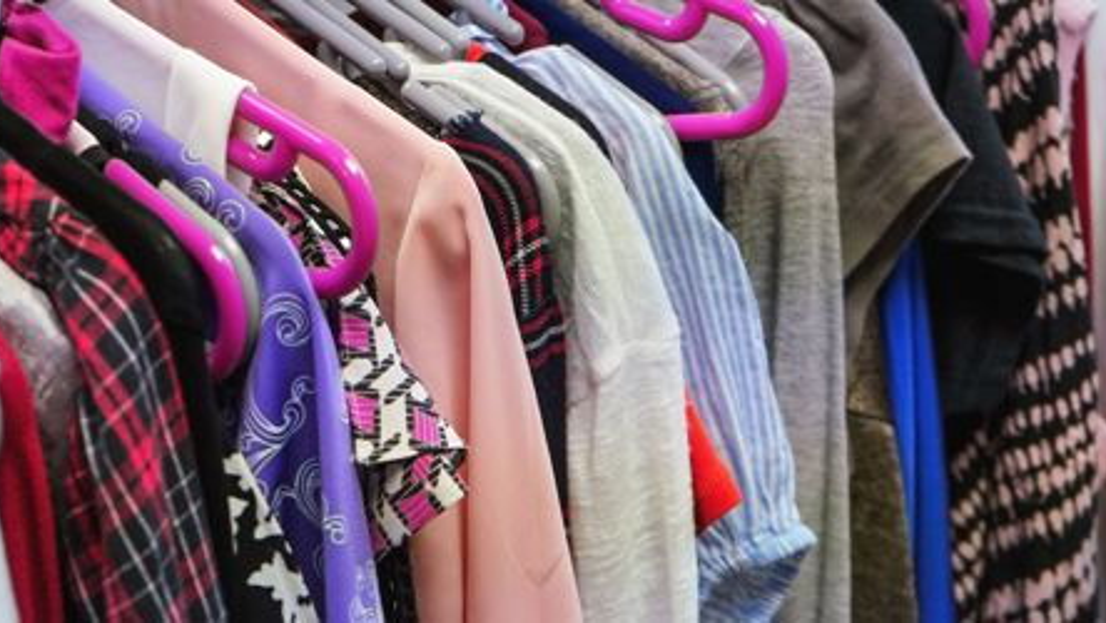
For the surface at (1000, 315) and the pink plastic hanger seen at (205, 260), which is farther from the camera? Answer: As for the surface at (1000, 315) and the pink plastic hanger seen at (205, 260), the farther away is the surface at (1000, 315).
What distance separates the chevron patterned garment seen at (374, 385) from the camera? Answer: The camera sees the chevron patterned garment seen at (374, 385) at a depth of 1.69 metres.
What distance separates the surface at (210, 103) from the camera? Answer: The surface at (210, 103) lies at roughly 1.76 metres from the camera.
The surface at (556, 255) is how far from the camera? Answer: From the viewpoint of this photo, the surface at (556, 255) is 1.83 metres away.
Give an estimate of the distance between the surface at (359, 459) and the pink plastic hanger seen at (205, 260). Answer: The estimated distance from the pink plastic hanger seen at (205, 260) to the surface at (359, 459) is 0.16 metres.
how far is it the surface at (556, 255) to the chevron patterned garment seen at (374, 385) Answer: The real-world distance between the surface at (556, 255) and the chevron patterned garment seen at (374, 385) is approximately 0.20 metres.
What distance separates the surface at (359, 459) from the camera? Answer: Measured from the camera, the surface at (359, 459) is 1.67 metres away.
